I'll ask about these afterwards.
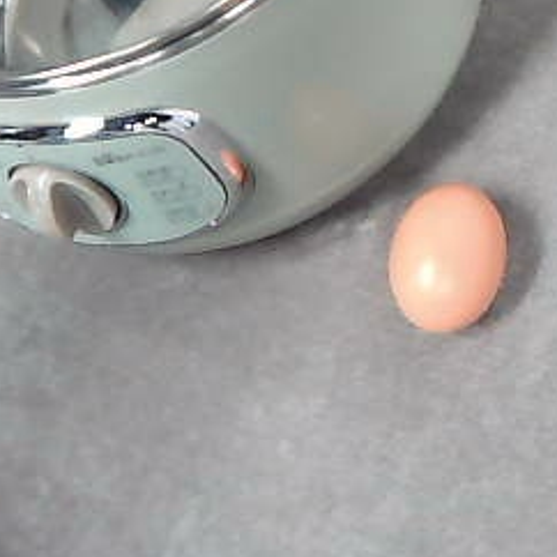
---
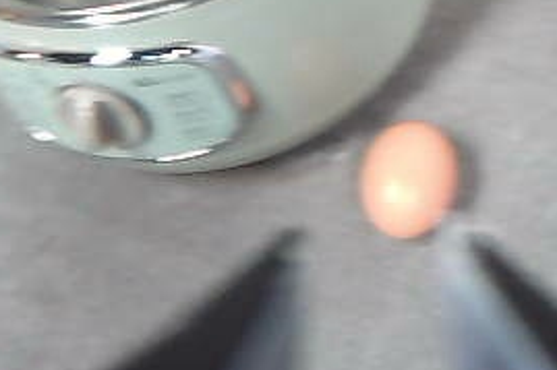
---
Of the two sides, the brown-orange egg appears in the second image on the right.
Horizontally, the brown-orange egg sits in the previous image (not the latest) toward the right.
